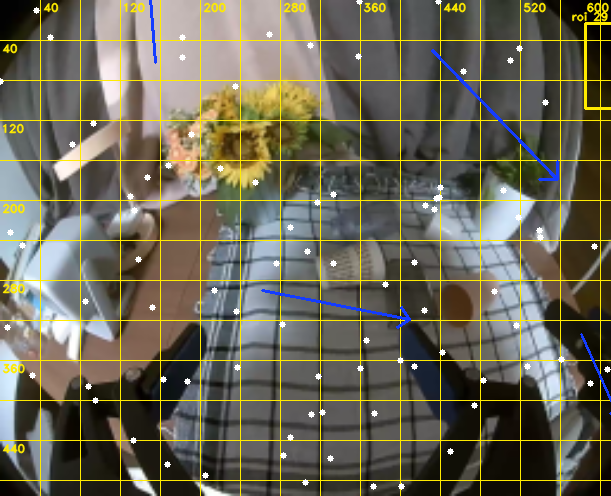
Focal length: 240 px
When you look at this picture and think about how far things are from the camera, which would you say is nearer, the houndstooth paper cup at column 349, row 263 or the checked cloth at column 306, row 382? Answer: checked cloth
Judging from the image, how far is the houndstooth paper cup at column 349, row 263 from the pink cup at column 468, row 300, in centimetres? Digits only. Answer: 19
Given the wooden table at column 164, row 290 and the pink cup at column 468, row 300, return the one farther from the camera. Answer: wooden table
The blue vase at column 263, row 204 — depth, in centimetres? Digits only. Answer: 43
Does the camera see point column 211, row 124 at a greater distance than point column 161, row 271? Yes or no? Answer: no
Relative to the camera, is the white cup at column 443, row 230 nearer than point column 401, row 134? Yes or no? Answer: yes
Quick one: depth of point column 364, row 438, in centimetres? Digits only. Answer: 22
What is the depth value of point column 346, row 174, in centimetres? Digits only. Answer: 53
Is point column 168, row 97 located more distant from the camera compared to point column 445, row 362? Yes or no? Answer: yes
